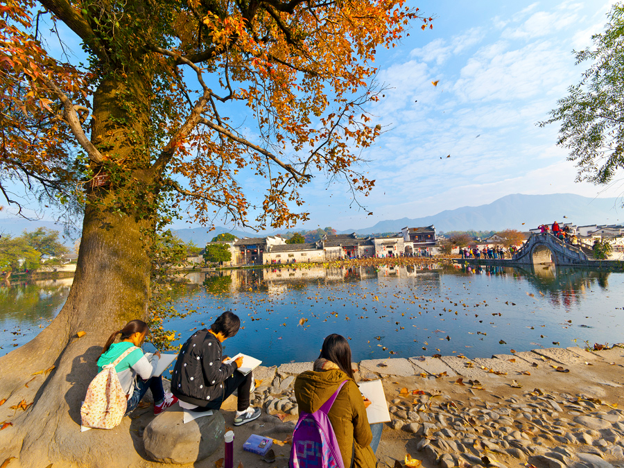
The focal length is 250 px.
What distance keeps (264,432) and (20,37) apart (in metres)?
5.65

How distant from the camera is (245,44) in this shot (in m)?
4.24

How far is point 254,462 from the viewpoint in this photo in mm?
2851

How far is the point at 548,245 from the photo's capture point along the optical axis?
32156 mm

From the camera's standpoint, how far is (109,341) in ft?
9.91

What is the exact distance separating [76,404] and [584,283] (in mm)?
27808

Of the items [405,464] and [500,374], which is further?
[500,374]

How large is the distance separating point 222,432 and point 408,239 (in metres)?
71.0

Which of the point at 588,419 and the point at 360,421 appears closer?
the point at 360,421

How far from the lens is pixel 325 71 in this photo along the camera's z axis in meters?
5.91

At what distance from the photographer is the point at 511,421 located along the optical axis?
11.6 ft

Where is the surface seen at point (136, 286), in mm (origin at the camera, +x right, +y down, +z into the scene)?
(-2883, 856, 4023)

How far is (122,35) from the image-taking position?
154 inches

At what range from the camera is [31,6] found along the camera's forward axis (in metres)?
4.01

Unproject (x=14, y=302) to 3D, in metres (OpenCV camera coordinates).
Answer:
(-24.35, 5.62, 19.51)

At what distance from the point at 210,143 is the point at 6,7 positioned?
12.9ft

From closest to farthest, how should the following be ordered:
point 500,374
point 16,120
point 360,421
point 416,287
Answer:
point 360,421
point 16,120
point 500,374
point 416,287

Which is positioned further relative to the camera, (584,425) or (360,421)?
(584,425)

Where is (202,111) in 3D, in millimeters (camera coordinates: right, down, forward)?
(-2213, -2434, 4971)

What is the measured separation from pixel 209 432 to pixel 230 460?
48 centimetres

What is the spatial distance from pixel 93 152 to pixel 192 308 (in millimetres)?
12577

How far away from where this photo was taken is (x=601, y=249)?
322 inches

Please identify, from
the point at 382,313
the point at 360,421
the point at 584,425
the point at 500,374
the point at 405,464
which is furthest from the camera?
the point at 382,313
